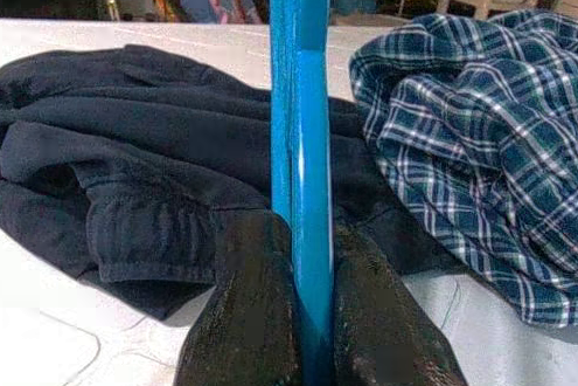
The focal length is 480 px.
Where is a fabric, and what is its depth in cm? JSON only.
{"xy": [115, 160], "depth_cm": 21.4}
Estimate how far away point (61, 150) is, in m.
0.215
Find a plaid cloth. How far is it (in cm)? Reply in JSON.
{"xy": [501, 121], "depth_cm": 21.2}
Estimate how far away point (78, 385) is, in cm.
17.6
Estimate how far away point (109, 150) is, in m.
0.214
